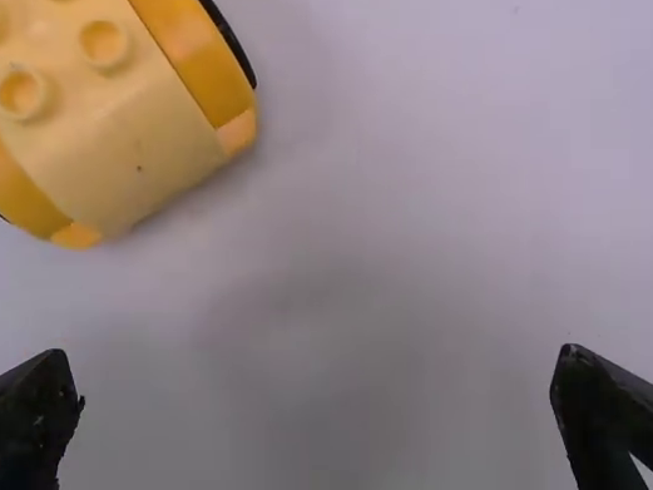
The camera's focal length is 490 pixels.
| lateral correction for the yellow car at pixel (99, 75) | left |
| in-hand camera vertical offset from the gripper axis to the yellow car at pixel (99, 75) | up by 0.05 m |
